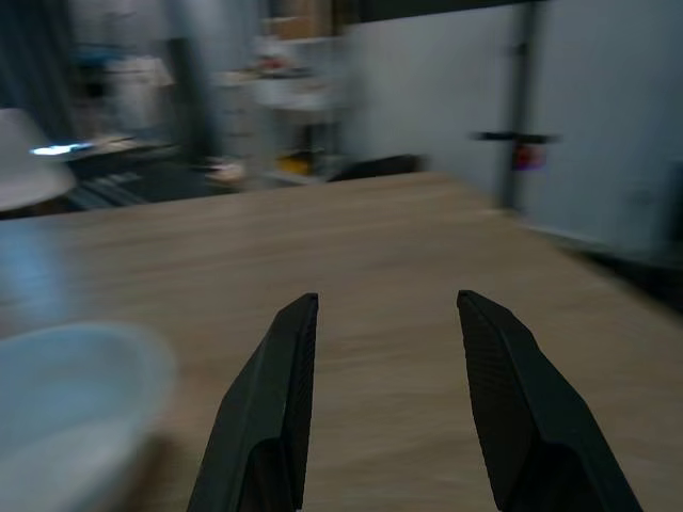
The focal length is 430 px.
depth reading for the surface at (537, 405) (mm) ... 68
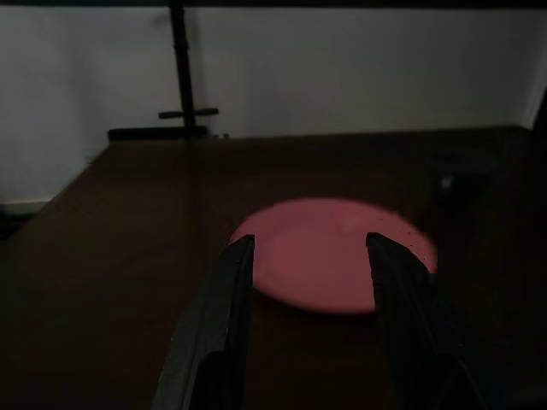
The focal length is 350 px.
depth reading for the surface at (276, 258) (mm) ... 322
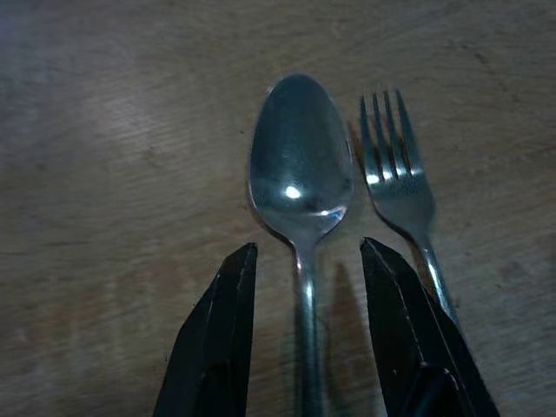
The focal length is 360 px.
depth reading for the fork located at (394, 174) (mm) ... 132
